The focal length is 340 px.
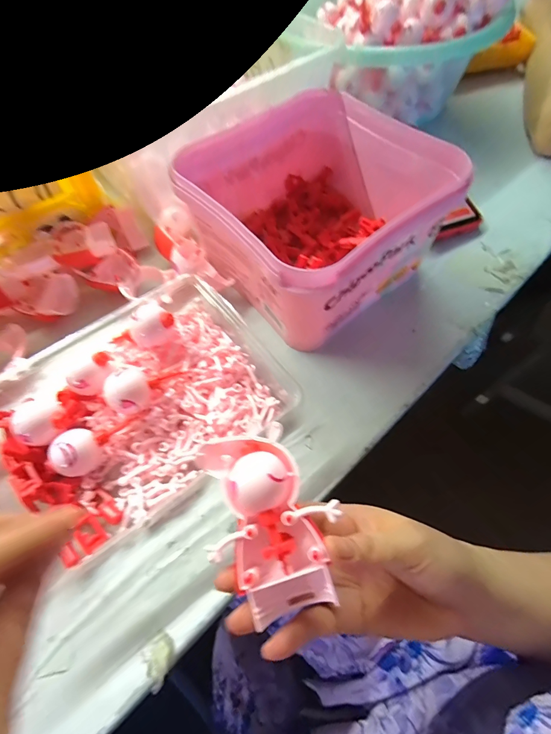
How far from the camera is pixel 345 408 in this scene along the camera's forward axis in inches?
11.58

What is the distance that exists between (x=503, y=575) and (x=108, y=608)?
0.864 ft

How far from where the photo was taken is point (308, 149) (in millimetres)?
380

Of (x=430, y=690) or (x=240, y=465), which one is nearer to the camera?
(x=240, y=465)

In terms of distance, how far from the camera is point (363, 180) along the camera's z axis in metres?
0.361

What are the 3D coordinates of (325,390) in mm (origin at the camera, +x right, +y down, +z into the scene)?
(45, 21, 302)

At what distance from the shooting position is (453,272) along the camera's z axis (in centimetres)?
35.9

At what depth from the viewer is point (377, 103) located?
0.441 metres

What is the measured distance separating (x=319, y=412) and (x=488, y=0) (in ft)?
1.687

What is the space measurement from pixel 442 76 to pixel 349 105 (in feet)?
0.638

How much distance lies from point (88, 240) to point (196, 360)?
0.194m

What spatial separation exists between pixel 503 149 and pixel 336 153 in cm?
24.6

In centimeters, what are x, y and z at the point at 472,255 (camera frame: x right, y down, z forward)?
(21.1, -12.0, 36.4)

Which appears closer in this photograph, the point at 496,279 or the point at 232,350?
the point at 232,350

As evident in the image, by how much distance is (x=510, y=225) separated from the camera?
40.7cm

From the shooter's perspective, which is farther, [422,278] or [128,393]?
[422,278]

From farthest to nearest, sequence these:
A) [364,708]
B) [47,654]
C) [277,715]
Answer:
1. [277,715]
2. [364,708]
3. [47,654]

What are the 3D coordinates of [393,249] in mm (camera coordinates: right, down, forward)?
(98, -97, 280)

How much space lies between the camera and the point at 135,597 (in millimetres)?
232

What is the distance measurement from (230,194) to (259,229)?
45 millimetres

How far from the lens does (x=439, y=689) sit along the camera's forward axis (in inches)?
10.79

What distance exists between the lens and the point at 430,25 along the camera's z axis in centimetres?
39.0

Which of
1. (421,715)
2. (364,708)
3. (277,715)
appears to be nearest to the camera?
(421,715)
